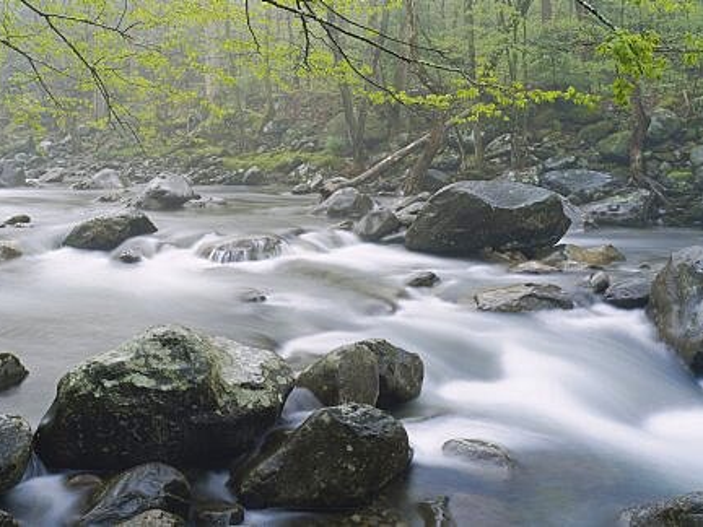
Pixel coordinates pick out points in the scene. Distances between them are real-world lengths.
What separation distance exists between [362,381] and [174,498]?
7.24 ft

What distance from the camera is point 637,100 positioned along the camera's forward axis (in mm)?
19151

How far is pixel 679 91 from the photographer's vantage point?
924 inches

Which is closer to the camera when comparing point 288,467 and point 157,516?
point 157,516

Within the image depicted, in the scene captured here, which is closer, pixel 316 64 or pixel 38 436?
pixel 38 436

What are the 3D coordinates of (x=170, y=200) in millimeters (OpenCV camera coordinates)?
(-4490, -1548, 19992)

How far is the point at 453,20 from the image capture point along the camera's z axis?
2743 centimetres

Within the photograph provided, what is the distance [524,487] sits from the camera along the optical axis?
237 inches

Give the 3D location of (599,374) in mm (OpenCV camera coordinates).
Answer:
(2450, 1123, 8806)

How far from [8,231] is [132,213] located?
9.93 ft

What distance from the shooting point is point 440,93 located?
665 centimetres

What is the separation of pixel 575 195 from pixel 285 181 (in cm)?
978

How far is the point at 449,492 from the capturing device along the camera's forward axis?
18.7ft

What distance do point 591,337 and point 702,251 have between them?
146 centimetres

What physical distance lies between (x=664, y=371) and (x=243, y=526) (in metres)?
5.38

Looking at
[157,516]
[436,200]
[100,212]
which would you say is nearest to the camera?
[157,516]

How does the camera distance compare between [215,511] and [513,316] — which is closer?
[215,511]

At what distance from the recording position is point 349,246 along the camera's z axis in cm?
1531

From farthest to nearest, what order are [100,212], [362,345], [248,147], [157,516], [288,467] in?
[248,147] → [100,212] → [362,345] → [288,467] → [157,516]

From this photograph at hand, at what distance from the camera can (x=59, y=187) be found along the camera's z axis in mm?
26938

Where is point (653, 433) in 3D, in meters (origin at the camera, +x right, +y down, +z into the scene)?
(2.54, 1.46, 7.58)

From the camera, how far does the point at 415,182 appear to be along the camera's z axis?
70.8ft

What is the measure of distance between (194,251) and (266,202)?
7341 millimetres
